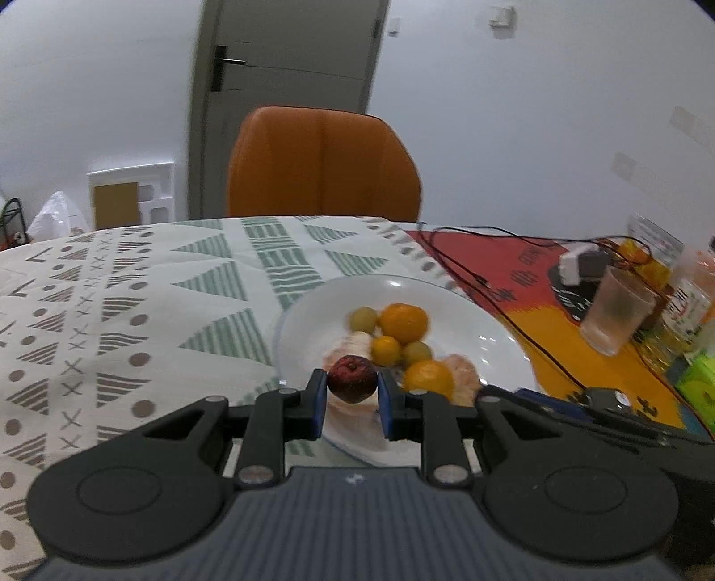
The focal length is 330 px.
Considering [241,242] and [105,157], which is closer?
[241,242]

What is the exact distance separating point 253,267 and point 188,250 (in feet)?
0.30

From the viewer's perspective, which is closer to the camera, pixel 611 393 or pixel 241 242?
pixel 611 393

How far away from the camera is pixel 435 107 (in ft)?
3.63

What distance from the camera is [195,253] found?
36.1 cm

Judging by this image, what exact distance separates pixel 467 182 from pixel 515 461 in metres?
1.12

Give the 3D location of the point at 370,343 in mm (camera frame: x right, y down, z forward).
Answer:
(13, 36, 263)

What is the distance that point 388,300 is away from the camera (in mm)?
313

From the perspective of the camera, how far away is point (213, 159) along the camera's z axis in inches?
55.87

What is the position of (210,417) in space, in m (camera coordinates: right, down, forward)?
(-0.039, 0.032, 0.081)

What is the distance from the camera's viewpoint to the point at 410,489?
0.06 metres

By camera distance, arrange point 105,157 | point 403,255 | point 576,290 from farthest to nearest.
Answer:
point 105,157, point 576,290, point 403,255

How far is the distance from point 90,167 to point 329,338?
1.65 metres

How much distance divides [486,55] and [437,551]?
122.0cm

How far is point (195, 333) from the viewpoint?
0.851ft

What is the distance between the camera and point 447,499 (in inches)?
2.02

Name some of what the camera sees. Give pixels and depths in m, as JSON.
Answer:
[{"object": "white plate", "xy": [492, 331], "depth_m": 0.289}, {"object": "orange chair", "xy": [322, 166], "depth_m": 0.738}, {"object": "dark red fruit", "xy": [352, 378], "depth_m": 0.140}]

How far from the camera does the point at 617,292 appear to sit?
1.048 ft
